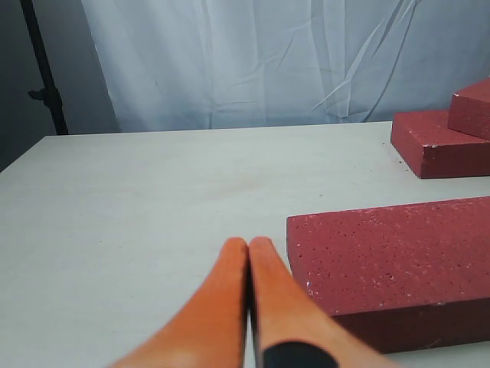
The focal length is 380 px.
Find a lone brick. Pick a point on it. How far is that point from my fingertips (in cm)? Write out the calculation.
Where the fingertips would meet: at (249, 267), depth ≈ 12.0 cm
Lone brick: at (399, 260), depth ≈ 30.6 cm
Forward = object depth − fingertip depth = 30.6 − 12.0 = 18.6 cm
Right of the fingertips ≈ 12.4 cm
Down from the fingertips ≈ 4.3 cm
Straight-line distance = √(forward² + right² + down²) = √(18.6² + 12.4² + 4.3²) = 22.8 cm
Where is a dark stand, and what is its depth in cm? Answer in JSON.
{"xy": [52, 96], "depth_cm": 73.5}
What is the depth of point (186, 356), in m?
0.060
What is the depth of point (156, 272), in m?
0.391
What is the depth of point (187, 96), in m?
0.734
